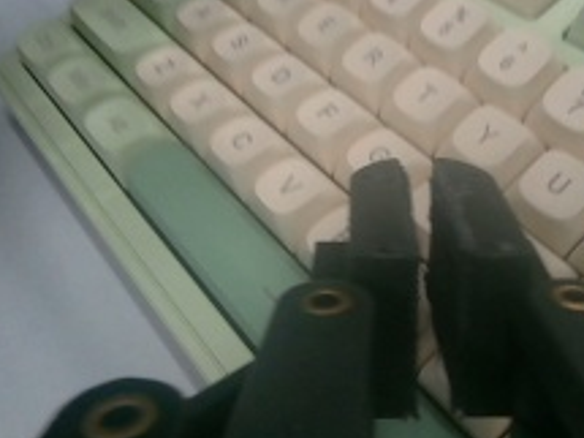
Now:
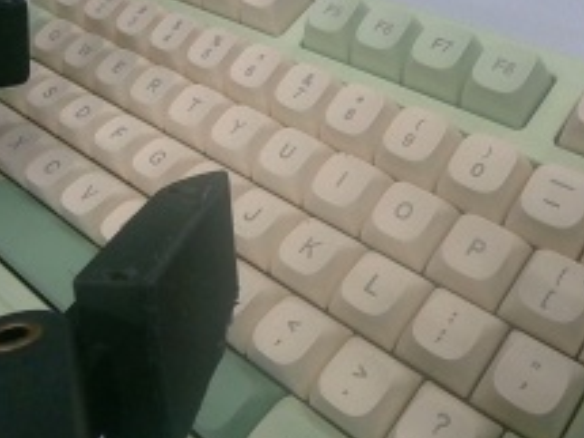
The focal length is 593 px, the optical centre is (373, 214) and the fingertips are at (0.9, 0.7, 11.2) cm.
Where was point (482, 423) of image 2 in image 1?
out of view
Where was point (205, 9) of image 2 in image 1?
out of view
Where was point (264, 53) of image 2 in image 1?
[527, 43]
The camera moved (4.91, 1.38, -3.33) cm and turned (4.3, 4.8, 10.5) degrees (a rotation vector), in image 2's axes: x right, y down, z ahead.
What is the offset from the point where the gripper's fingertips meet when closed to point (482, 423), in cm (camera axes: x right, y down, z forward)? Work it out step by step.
Match in image 1: out of view, so can't triangulate
Depth by eye: about 11.1 cm
Right of the camera = (x - centre x) * depth / focal length = (482 - 373) * 11.1 / 593 = 2.0 cm
Down from the camera = (y - centre y) * depth / focal length = (423 - 214) * 11.1 / 593 = 3.9 cm
From the fingertips = (right, down, depth) - fingertips = (2.0, 3.9, 11.1) - (0.9, 0.7, 11.2) = (1.1, 3.2, -0.1) cm
Between the fingers? no
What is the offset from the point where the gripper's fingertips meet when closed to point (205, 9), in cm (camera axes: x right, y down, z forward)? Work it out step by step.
Match in image 1: out of view, so can't triangulate
Depth by eye: about 20.3 cm
Right of the camera = (x - centre x) * depth / focal length = (205 - 373) * 20.3 / 593 = -5.8 cm
Down from the camera = (y - centre y) * depth / focal length = (9 - 214) * 20.3 / 593 = -7.0 cm
From the fingertips = (right, down, depth) - fingertips = (-5.8, -7.0, 20.3) - (0.9, 0.7, 11.2) = (-6.7, -7.7, 9.1) cm
Between the fingers? no
